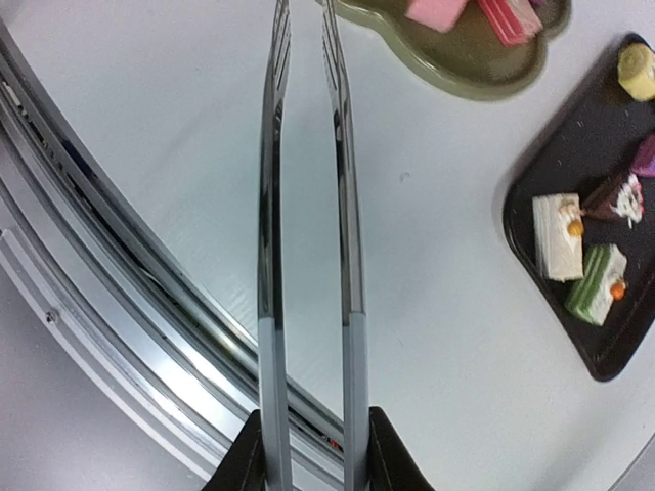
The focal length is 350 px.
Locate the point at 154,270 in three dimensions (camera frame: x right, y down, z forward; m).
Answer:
(-0.121, 0.018, 0.236)

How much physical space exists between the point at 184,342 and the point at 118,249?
8.5 centimetres

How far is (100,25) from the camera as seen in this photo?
221mm

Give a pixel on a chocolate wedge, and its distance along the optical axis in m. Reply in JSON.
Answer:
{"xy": [615, 196], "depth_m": 0.232}

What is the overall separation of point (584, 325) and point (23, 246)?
50.2 centimetres

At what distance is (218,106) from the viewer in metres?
0.234

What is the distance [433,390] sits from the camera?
25.8cm

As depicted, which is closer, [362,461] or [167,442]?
[362,461]

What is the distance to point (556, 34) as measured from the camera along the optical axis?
0.791ft

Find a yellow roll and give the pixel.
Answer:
(638,70)

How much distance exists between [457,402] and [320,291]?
15.3 centimetres

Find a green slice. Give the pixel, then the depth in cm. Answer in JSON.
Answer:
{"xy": [597, 283], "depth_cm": 23.3}

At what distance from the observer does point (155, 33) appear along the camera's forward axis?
226 mm

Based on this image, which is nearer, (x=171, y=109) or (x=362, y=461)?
(x=362, y=461)

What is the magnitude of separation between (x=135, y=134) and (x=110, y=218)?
0.216 ft

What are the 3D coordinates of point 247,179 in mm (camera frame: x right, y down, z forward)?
(-51, -46, 239)

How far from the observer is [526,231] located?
0.255 m

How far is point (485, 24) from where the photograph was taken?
9.54 inches

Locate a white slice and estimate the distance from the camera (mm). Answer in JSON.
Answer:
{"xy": [559, 235], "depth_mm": 225}

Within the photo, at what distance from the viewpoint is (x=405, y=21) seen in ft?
0.761
